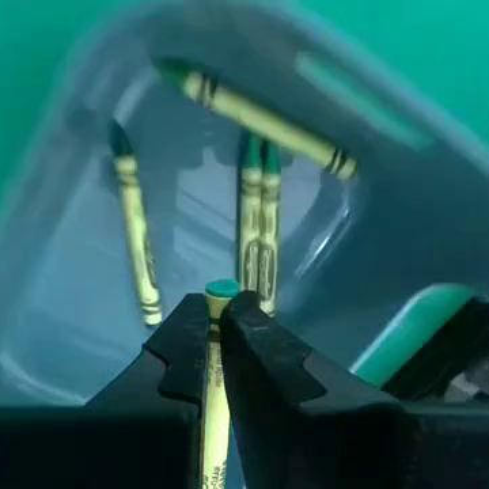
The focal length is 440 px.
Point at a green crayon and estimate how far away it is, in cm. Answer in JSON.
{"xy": [203, 88], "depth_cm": 16.8}
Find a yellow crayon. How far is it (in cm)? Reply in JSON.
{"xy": [124, 156], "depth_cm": 17.2}
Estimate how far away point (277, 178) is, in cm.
18.2
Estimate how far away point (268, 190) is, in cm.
18.3
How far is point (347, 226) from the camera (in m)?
0.194
